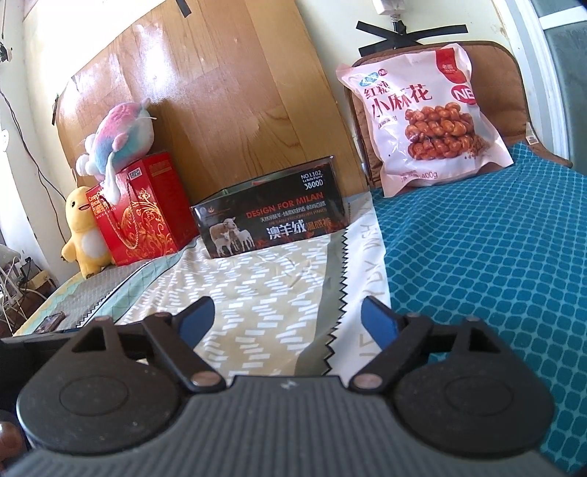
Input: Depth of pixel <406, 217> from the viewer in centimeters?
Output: Approximately 28.1 cm
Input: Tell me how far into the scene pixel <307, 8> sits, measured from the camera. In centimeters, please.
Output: Approximately 37.5 cm
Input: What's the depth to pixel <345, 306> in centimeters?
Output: Approximately 19.5 cm
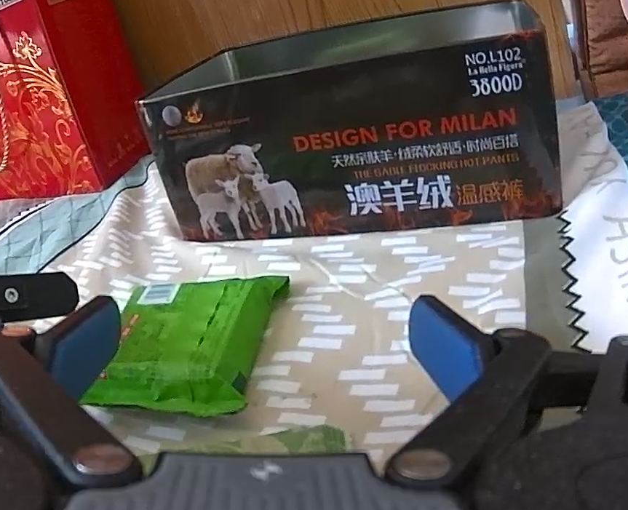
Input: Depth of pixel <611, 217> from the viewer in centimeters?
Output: Approximately 20.9 cm
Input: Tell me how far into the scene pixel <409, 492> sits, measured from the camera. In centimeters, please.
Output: Approximately 5.7 cm
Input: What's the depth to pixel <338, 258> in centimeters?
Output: Approximately 24.5 cm
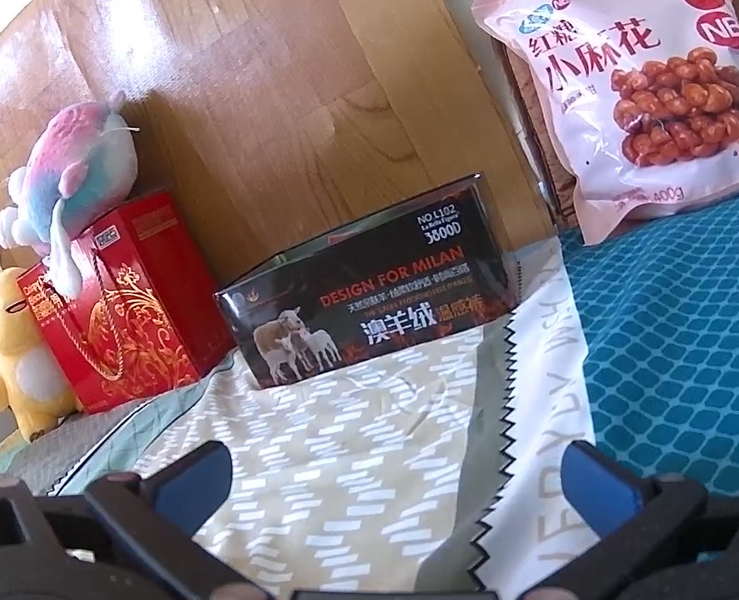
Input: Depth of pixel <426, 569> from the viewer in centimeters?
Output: Approximately 14.7 cm
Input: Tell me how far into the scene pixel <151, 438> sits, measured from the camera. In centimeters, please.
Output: Approximately 40.4 cm
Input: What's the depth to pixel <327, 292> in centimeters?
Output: Approximately 35.3 cm
